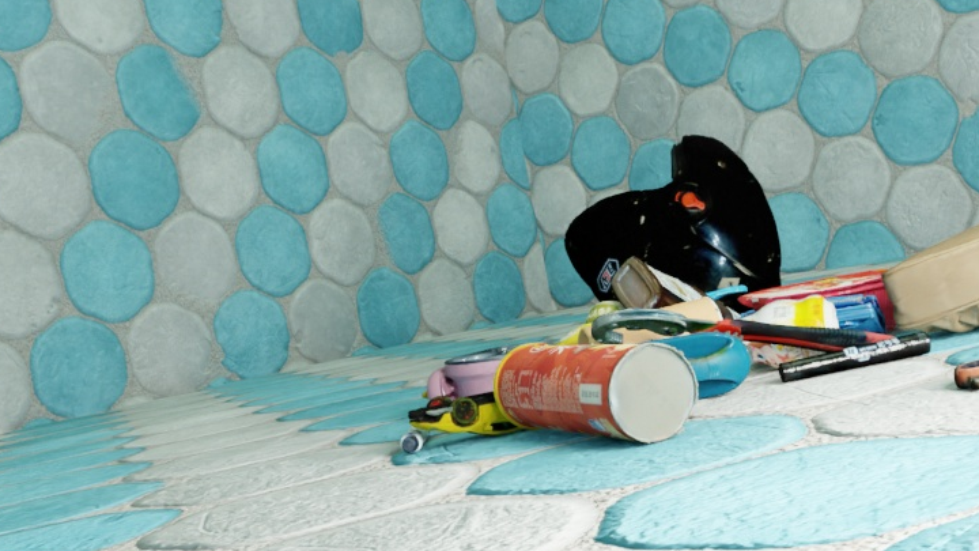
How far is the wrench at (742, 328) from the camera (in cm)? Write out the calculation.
Opposite edges: (591, 325), (892, 336)
Physical size across the view: about 26.1 cm
Size in the image = sqrt((892 - 591)^2 + (336 - 325)^2) = 301 px
Focal length: about 1250 px
Distance from the camera = focal length * physical size / size in the image = 1250 * 26.1 / 301 = 108.4 cm
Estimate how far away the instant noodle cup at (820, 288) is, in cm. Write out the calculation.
Opposite edges: (736, 299), (890, 300)
Physical size across the view: about 16.6 cm
Size in the image = sqrt((890 - 736)^2 + (300 - 299)^2) = 154 px
Distance from the camera = focal length * physical size / size in the image = 1250 * 16.6 / 154 = 134.7 cm
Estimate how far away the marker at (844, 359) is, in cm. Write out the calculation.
Opposite edges: (779, 374), (929, 340)
Physical size across the view: about 13.0 cm
Size in the image = sqrt((929 - 779)^2 + (374 - 340)^2) = 154 px
Distance from the camera = focal length * physical size / size in the image = 1250 * 13.0 / 154 = 105.5 cm
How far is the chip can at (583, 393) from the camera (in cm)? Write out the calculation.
Opposite edges: (494, 393), (697, 393)
Physical size across the view: about 15.2 cm
Size in the image = 697 - 494 = 203 px
Distance from the camera = focal length * physical size / size in the image = 1250 * 15.2 / 203 = 93.6 cm
